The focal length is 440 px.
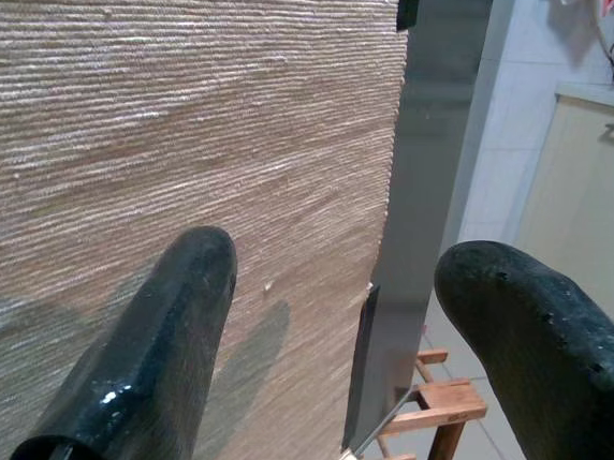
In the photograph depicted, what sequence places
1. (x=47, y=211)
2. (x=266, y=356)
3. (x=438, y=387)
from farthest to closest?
(x=438, y=387) > (x=266, y=356) > (x=47, y=211)

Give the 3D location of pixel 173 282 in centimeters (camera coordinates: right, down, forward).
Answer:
(-2.3, 0.9, 7.4)

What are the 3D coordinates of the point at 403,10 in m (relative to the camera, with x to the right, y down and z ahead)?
(0.039, -0.088, 0.173)

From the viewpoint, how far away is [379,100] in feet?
0.590

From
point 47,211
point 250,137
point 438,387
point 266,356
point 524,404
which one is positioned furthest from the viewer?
point 438,387

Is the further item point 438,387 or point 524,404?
point 438,387

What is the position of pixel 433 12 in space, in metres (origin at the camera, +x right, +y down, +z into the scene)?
(0.054, -0.093, 0.184)

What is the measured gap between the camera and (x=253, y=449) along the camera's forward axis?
0.652 ft

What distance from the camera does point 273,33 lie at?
123 millimetres

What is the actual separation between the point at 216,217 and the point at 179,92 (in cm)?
3.7

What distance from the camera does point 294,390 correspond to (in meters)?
0.209

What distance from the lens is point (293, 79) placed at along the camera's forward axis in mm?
136

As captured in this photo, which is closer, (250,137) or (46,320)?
(46,320)

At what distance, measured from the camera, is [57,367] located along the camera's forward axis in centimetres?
10.5

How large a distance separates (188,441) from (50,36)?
0.079 m

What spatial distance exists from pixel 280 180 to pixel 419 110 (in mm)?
92

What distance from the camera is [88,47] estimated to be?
0.089 m

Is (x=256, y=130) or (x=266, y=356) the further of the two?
(x=266, y=356)

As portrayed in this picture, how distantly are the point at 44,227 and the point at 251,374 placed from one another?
0.110 metres

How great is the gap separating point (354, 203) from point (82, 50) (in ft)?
0.406

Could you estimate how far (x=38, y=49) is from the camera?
8.4 centimetres

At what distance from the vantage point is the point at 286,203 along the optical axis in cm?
15.2
